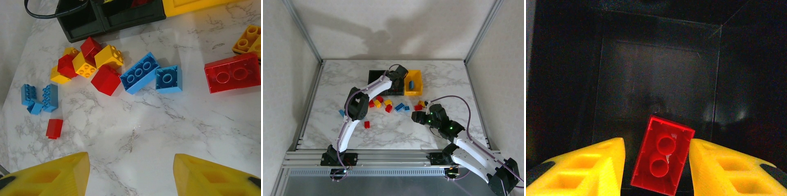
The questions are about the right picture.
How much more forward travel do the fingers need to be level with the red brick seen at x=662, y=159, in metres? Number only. 0.005
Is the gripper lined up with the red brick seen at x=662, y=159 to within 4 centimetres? Yes.
